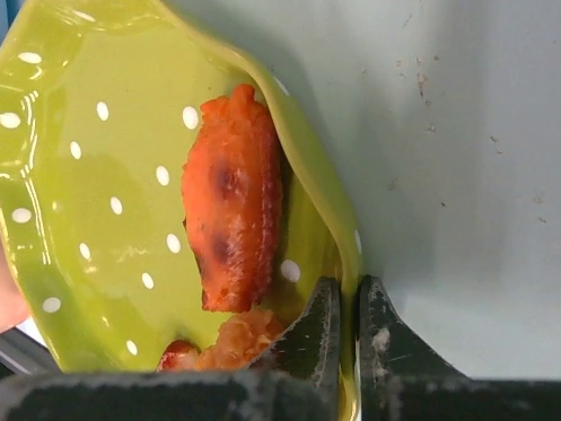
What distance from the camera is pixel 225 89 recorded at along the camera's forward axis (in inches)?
6.20

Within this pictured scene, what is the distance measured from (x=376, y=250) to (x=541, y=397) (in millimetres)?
114

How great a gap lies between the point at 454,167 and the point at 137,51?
11.8cm

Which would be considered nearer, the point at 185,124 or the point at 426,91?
the point at 426,91

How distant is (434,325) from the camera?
137mm

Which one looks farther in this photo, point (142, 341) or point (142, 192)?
point (142, 341)

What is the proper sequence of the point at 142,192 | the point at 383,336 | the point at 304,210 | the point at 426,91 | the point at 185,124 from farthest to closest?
the point at 142,192 > the point at 185,124 > the point at 304,210 > the point at 426,91 > the point at 383,336

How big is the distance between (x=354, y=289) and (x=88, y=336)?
172 millimetres

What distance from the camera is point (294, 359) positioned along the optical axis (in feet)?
0.27

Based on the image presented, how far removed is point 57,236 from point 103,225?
37 millimetres

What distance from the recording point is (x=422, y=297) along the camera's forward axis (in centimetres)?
13.8

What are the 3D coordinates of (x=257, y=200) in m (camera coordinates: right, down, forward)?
(-0.006, -0.003, 0.139)

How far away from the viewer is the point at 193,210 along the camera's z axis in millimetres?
151

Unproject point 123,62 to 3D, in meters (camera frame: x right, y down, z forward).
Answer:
(-0.055, -0.052, 0.185)

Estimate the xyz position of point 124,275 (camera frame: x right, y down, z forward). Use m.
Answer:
(-0.067, 0.029, 0.225)

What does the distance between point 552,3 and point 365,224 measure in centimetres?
7.5

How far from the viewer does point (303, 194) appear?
146 millimetres

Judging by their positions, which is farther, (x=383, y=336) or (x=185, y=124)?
(x=185, y=124)

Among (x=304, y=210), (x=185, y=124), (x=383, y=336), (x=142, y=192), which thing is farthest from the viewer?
(x=142, y=192)

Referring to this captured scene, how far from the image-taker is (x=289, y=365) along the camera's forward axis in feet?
0.27

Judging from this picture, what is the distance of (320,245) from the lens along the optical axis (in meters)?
0.15

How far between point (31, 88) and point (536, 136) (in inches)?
7.63

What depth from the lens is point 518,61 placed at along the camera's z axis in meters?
0.10
